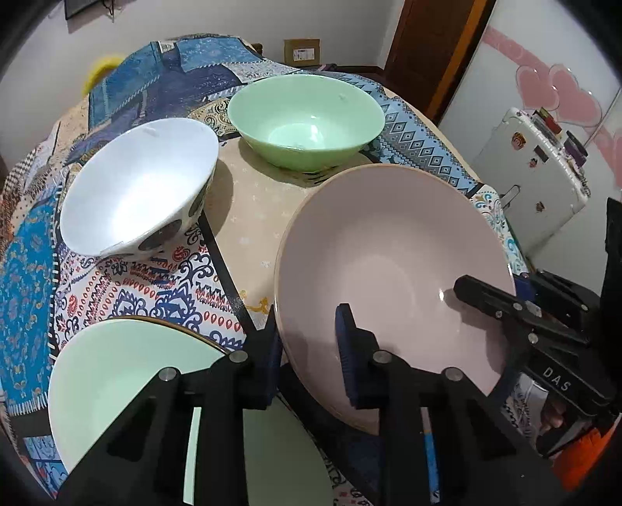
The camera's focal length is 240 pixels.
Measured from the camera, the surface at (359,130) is twenty centimetres away.
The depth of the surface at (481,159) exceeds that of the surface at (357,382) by fifty-three centimetres.
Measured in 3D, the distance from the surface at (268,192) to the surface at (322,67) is one hundred thirty-eight centimetres.
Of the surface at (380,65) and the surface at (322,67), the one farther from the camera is the surface at (380,65).
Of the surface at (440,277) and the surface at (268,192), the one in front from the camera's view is the surface at (440,277).
